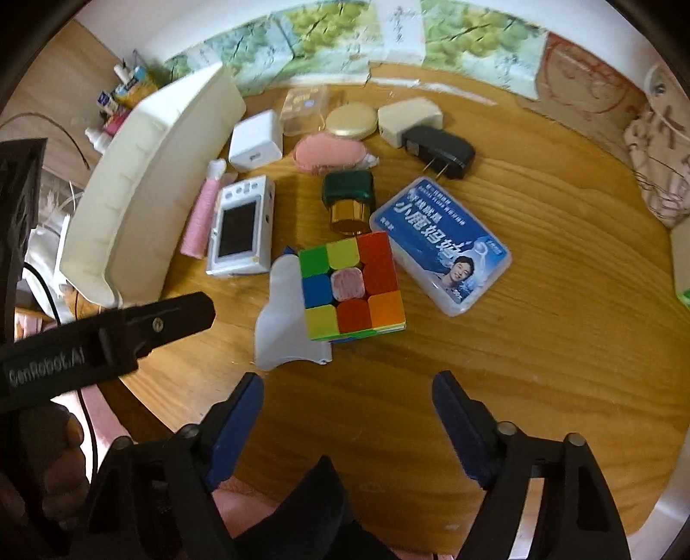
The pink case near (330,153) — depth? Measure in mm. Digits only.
212
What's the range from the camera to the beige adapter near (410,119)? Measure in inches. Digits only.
7.6
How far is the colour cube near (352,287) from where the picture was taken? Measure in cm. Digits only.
14.7
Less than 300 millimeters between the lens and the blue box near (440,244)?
Yep.
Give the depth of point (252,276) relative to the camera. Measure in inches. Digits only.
8.8
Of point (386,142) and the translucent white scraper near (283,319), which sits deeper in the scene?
point (386,142)
